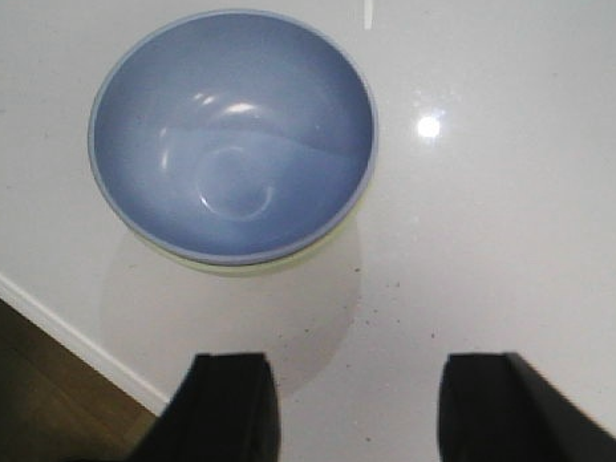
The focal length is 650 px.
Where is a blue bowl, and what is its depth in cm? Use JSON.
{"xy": [232, 124], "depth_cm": 36.7}
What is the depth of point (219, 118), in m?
0.364
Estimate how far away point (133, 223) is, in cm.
29.1
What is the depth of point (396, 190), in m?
0.375
